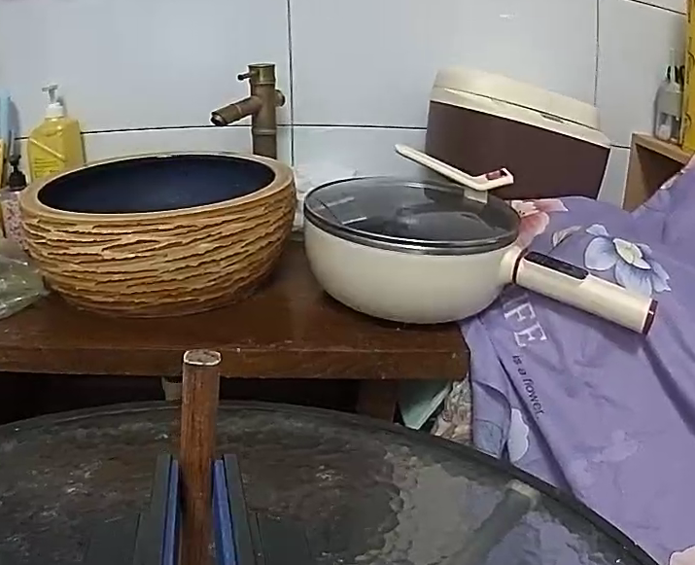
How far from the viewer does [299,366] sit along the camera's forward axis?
676mm

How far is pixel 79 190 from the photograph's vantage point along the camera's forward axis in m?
0.840

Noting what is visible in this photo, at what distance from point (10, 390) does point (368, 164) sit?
720 millimetres

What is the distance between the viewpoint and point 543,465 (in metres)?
0.654

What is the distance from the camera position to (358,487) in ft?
1.551

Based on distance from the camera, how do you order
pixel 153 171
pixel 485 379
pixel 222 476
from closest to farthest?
1. pixel 222 476
2. pixel 485 379
3. pixel 153 171

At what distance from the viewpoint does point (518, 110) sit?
0.831 m

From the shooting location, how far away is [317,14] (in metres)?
0.958

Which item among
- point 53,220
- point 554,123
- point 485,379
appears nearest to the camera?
point 53,220

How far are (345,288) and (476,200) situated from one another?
0.212 meters

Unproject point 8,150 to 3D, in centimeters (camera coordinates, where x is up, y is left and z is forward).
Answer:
(24.5, 58.3, 91.6)

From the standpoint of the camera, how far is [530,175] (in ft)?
2.780

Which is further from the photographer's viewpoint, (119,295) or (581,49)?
(581,49)

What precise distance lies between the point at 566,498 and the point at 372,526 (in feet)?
0.572

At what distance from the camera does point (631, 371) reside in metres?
0.646

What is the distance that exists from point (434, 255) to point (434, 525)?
0.307 meters

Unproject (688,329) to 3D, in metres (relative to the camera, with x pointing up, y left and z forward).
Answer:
(-0.046, -0.414, 0.631)

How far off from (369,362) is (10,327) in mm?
452

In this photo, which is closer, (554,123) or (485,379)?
(485,379)

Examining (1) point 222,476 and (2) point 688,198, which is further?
(2) point 688,198

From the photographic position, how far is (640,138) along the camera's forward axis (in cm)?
108.4

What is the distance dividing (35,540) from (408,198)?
593 millimetres

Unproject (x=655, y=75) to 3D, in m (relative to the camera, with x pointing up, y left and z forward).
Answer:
(0.412, -0.650, 1.056)
